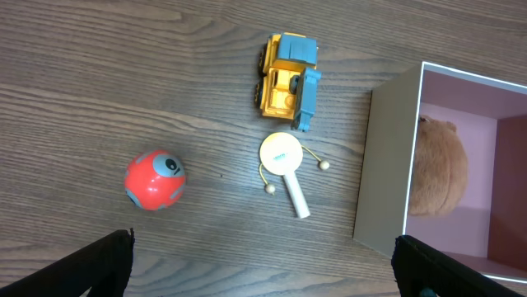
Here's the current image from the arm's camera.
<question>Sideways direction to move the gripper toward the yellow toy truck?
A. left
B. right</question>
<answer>B.</answer>
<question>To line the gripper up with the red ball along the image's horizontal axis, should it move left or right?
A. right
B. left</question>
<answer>B.</answer>
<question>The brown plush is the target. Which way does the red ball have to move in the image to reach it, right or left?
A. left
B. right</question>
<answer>B.</answer>
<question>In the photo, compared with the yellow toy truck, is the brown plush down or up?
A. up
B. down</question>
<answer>B.</answer>
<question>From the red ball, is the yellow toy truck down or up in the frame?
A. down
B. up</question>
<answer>B.</answer>
